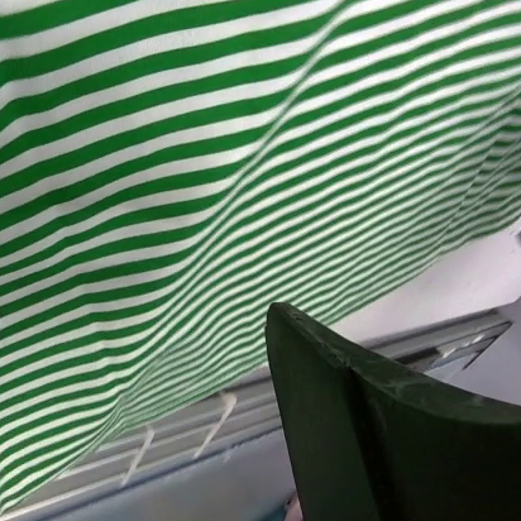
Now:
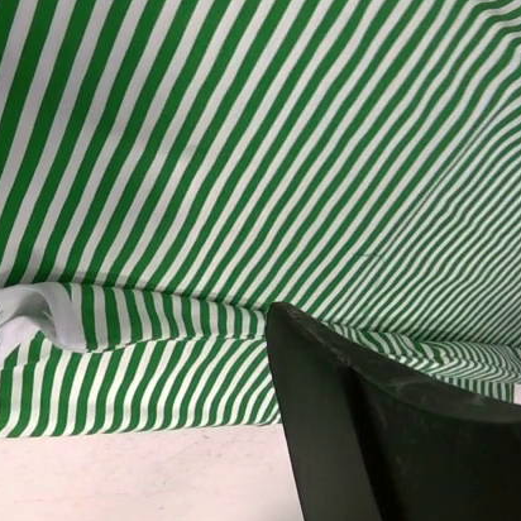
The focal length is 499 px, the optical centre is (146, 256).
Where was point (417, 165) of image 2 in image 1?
out of view
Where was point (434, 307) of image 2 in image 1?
out of view
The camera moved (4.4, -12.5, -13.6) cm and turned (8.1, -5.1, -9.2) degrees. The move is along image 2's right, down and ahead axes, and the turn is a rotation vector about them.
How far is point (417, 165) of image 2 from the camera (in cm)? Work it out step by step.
Match in image 1: out of view, so can't triangulate
Estimated depth ≈ 22.3 cm
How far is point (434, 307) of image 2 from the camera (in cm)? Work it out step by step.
Match in image 1: out of view, so can't triangulate
Estimated depth ≈ 31.1 cm
